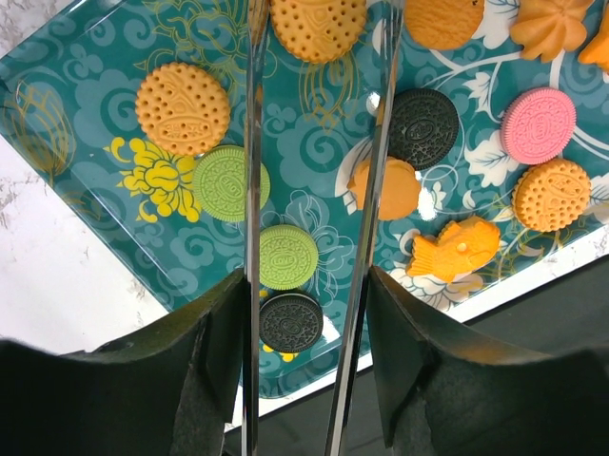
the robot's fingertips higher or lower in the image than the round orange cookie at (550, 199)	lower
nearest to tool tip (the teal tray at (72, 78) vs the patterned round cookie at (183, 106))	the patterned round cookie
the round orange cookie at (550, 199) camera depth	23.4 centimetres
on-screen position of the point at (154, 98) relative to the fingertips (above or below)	above
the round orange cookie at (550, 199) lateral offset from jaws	right 15.4 centimetres
